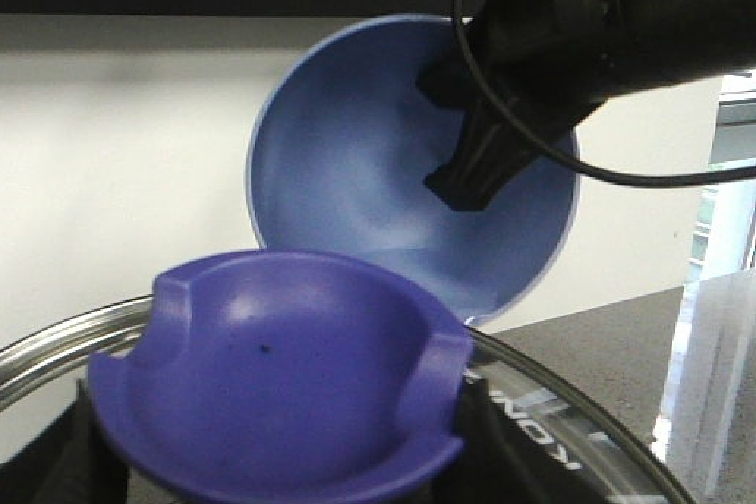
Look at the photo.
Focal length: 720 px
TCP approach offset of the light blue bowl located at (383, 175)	23.0 centimetres.
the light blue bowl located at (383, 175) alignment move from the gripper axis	4.8 centimetres right, then 2.5 centimetres down.
